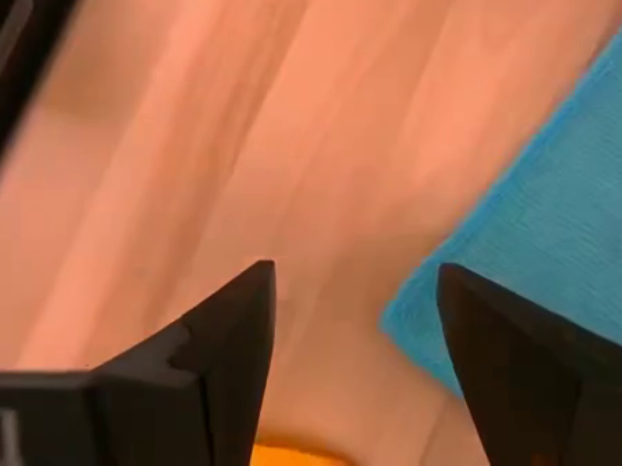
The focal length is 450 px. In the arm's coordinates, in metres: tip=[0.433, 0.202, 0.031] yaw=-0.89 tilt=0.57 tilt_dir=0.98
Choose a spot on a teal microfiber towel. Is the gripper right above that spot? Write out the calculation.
Teal microfiber towel: at (608, 228)
Where the gripper would land: (362, 297)
Offset right in the image ≈ 0.076 m
Offset up in the image ≈ 0.021 m
Image right, in the arm's axes = (cos(yaw), sin(yaw)) = (cos(-0.89), sin(-0.89)) = (0.629, -0.777)
Image up, in the arm's axes = (-sin(yaw), cos(yaw)) = (0.777, 0.629)
Move = offset right · image right + offset up · image up = 0.076 · (0.629, -0.777) + 0.021 · (0.777, 0.629) = (0.064, -0.046) m
New position = tip + move = (0.433, 0.202) + (0.064, -0.046) = (0.497, 0.156) m
Length of the move = √(0.064² + (-0.046)²) = 0.079 m
Lined up (within 0.02 m)? 0.079 ≥ 0.02, so no
